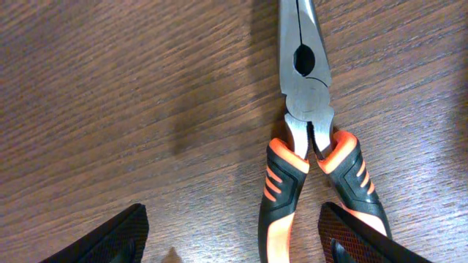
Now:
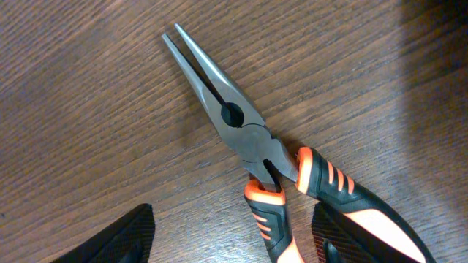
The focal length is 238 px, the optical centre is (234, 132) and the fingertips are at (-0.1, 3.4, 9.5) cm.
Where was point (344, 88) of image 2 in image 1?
[400, 58]
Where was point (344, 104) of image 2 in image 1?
[397, 76]
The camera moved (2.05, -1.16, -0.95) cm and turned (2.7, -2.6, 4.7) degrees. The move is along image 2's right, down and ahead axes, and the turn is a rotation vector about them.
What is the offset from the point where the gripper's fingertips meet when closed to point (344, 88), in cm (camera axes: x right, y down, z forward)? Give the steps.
Match in image 1: (400, 58)
Lens distortion: small
Corrected for the turn = (400, 58) rotated by (-2.7, 2.6, -4.7) degrees = (408, 54)
Disparity in x = 408 - 344 = 64 px
Pixels from centre = 408 - 234 = 174 px
Depth = (focal length · move right - pixels from centre · move ahead) / disparity = (238 · 2.05 - 174 · (-0.95)) / 64 = (487.9 - (-165.3)) / 64 = 653.2 / 64 = 10.2 cm
Right of the camera = (x - centre x) · depth / focal length = (344 - 234) · 10.2 / 238 = 4.7 cm
Down from the camera = (y - centre y) · depth / focal length = (88 - 132) · 10.2 / 238 = -1.9 cm
From the fingertips = (right, down, depth) - fingertips = (4.7, -1.9, 10.2) - (-0.1, 3.4, 9.5) = (4.8, -5.3, 0.7) cm
Between the fingers? no
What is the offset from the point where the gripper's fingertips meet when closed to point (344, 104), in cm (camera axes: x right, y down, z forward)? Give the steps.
Match in image 1: (397, 76)
Lens distortion: small
Corrected for the turn = (397, 76) rotated by (-2.7, 2.6, -4.7) degrees = (407, 72)
Disparity in x = 407 - 344 = 63 px
Pixels from centre = 407 - 234 = 173 px
Depth = (focal length · move right - pixels from centre · move ahead) / disparity = (238 · 2.05 - 173 · (-0.95)) / 63 = (487.9 - (-164.35)) / 63 = 652.25 / 63 = 10.4 cm
Right of the camera = (x - centre x) · depth / focal length = (344 - 234) · 10.4 / 238 = 4.8 cm
Down from the camera = (y - centre y) · depth / focal length = (104 - 132) · 10.4 / 238 = -1.2 cm
From the fingertips = (right, down, depth) - fingertips = (4.8, -1.2, 10.4) - (-0.1, 3.4, 9.5) = (4.9, -4.6, 0.9) cm
Between the fingers? no
